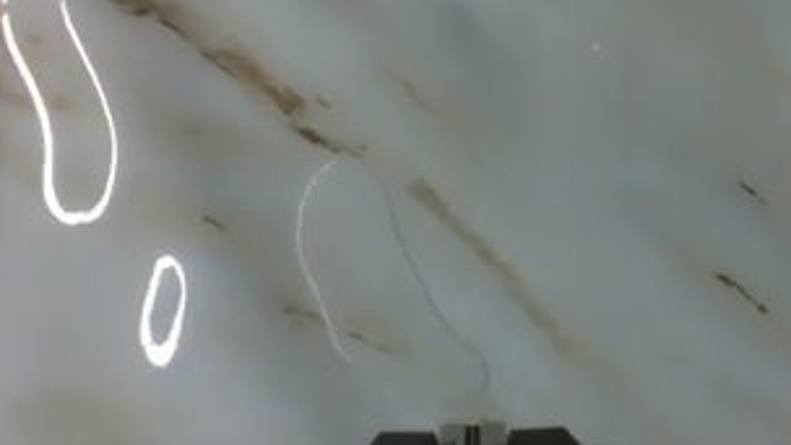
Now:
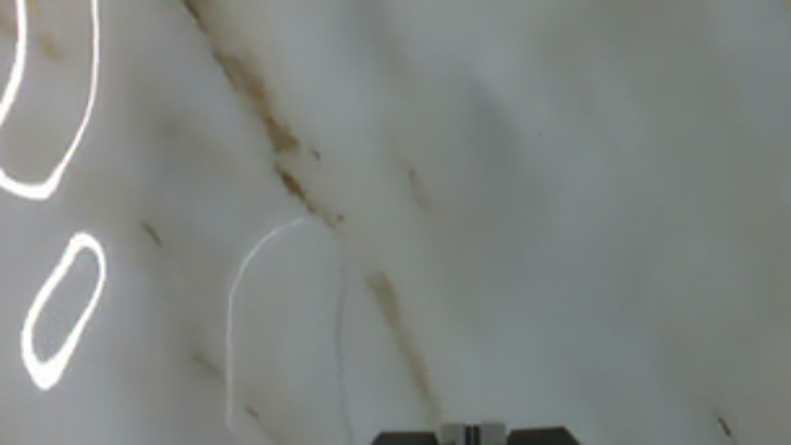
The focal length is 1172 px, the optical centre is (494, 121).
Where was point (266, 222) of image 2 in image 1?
[303, 176]
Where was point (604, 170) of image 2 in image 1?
[566, 19]
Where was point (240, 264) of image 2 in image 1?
[295, 218]
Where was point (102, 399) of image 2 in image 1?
[225, 376]
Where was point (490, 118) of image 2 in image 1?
[454, 13]
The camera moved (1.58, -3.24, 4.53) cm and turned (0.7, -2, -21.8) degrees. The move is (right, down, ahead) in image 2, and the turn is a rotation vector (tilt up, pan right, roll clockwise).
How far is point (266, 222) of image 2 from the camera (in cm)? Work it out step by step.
Same point in image 1: (303, 176)
Lens distortion: small
Without the rotation = (303, 176) rotated by (-0.7, 2, 21.8) degrees = (334, 123)
Disparity in y = 123 − 222 = -99 px
Pixels from centre = 123 − 121 = 2 px
Depth = (focal length × move down − pixels from centre × move ahead) ÷ disparity = (1172 × (-3.24) − 2 × 4.53) ÷ (-99) = (-3797.28 − 9.06) ÷ (-99) = -3806.34 ÷ (-99) = 38.4 cm
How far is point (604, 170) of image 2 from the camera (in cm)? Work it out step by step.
Same point in image 1: (566, 19)
Lens distortion: small
Without the rotation = (566, 19) rotated by (-0.7, 2, 21.8) degrees = (636, 75)
Disparity in y = 75 − 170 = -95 px
Pixels from centre = 75 − 121 = -46 px
Depth = (focal length × move down − pixels from centre × move ahead) ÷ disparity = (1172 × (-3.24) − (-46) × 4.53) ÷ (-95) = (-3797.28 − (-208.38)) ÷ (-95) = -3588.9 ÷ (-95) = 37.8 cm
